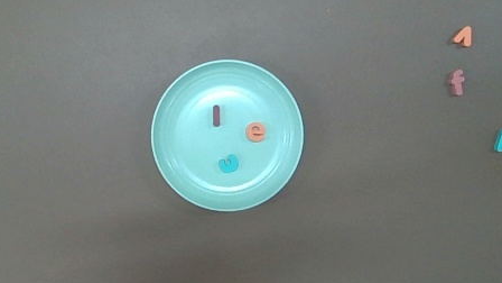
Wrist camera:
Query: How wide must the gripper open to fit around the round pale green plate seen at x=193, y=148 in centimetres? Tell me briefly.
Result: About 19.7 cm.
